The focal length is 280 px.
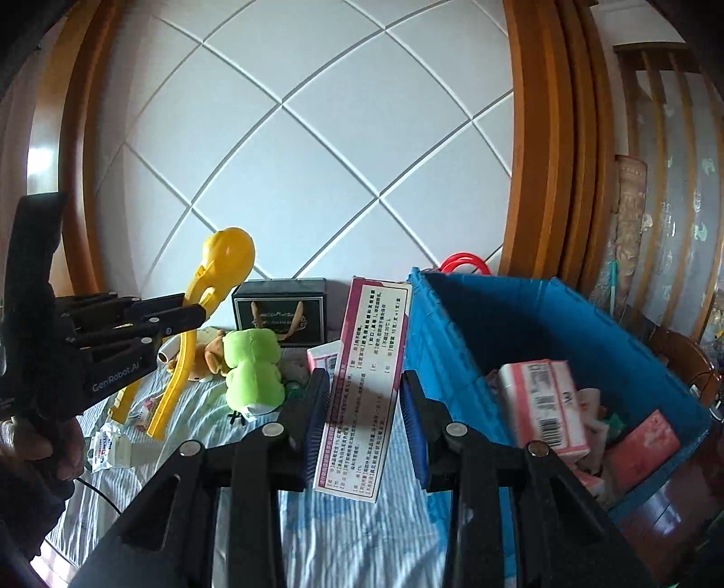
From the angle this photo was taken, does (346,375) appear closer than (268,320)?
Yes

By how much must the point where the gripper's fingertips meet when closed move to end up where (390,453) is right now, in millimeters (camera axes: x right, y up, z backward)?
(58, -262, -377)

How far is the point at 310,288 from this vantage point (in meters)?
0.798

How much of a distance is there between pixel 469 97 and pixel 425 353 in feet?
2.737

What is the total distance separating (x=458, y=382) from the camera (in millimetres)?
286

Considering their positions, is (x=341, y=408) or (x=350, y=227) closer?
(x=341, y=408)

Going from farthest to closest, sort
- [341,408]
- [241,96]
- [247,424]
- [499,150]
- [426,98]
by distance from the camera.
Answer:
[499,150], [426,98], [241,96], [247,424], [341,408]

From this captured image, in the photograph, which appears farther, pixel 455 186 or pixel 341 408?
pixel 455 186

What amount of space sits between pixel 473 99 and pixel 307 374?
38.56 inches

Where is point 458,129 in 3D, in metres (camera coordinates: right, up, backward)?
(0.308, 0.564, -0.718)

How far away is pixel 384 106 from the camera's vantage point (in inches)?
26.51

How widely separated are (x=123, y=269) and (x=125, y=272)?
14 millimetres

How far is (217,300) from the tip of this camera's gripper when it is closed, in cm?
15.1

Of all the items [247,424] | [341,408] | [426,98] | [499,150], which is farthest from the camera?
[499,150]

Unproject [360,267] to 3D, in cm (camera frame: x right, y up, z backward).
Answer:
(-0.4, 12.4, -88.7)

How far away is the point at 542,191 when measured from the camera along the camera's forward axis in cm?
71.6

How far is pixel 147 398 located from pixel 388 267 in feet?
2.693

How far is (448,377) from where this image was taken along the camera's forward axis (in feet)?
0.994

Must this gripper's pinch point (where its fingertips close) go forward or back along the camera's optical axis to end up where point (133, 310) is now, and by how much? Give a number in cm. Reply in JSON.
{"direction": "forward", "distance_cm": 2.0}

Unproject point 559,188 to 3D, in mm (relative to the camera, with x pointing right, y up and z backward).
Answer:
(640, 380, -673)

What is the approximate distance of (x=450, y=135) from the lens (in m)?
0.727

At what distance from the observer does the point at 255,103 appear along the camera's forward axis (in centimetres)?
62.1

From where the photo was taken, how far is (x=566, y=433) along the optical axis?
195mm

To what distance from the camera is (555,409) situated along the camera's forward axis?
21.6 centimetres

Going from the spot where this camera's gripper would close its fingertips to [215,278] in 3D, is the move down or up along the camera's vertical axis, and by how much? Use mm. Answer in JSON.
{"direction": "up", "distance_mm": 59}

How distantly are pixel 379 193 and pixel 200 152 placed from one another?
58.6cm

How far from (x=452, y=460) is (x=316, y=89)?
896mm
